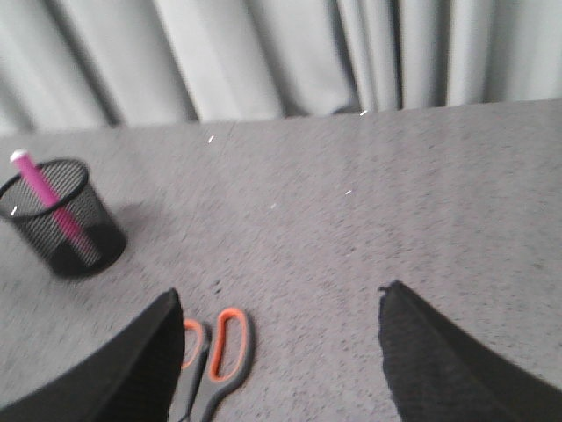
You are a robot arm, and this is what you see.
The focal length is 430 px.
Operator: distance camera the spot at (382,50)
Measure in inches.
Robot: The spot at (382,50) lies at roughly 21.8 inches from the camera.
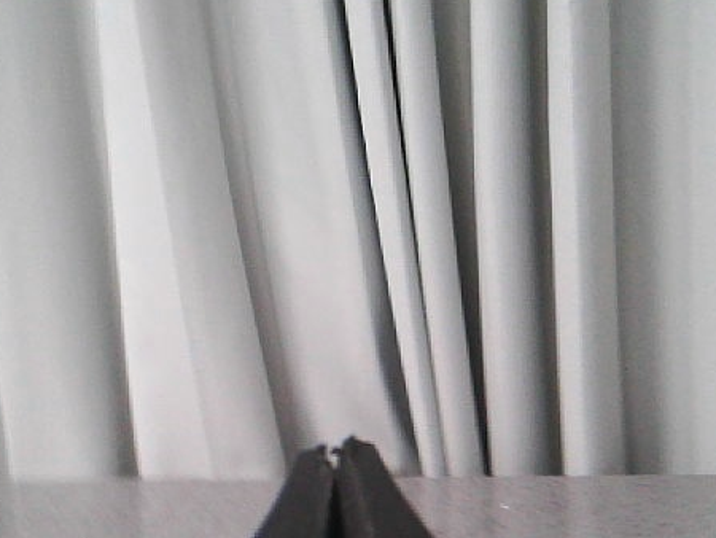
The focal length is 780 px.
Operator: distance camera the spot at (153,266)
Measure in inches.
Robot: The spot at (153,266) lies at roughly 25.7 inches from the camera.
